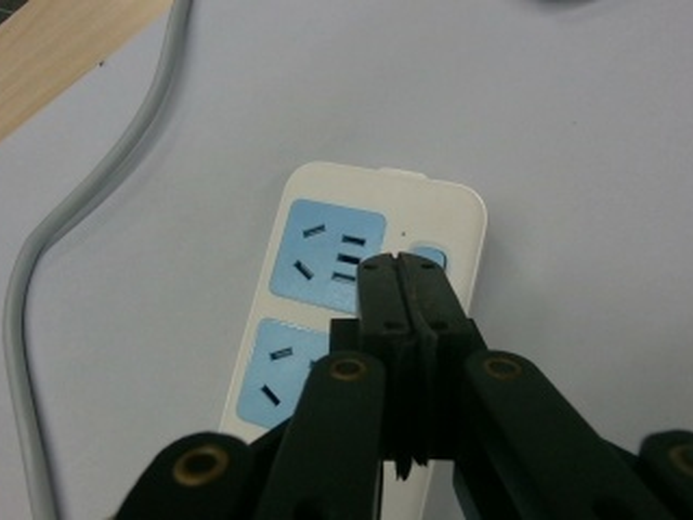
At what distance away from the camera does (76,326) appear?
0.704 feet

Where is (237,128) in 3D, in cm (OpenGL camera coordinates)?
(-4.9, 5.9, -21.3)

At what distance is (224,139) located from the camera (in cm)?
21.4

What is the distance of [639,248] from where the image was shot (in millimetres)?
161

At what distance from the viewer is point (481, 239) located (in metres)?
0.147

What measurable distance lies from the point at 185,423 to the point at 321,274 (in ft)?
0.299

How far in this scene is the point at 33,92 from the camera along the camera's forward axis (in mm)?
283

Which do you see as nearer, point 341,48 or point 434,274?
point 434,274

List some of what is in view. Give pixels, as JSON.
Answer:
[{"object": "white power strip", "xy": [328, 315]}, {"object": "small blue button", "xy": [434, 258]}]

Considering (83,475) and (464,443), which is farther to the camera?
(83,475)

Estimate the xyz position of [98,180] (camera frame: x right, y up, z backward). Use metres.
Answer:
(-0.115, 0.037, -0.220)

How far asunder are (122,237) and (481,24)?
0.599 ft

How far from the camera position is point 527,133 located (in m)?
0.179

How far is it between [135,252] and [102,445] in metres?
0.083

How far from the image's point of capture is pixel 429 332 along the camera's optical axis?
0.080 m

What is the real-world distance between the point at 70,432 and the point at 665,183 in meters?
0.257

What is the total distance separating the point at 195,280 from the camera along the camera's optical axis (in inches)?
8.00

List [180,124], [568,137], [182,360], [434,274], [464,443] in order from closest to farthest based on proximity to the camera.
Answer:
[464,443], [434,274], [568,137], [182,360], [180,124]
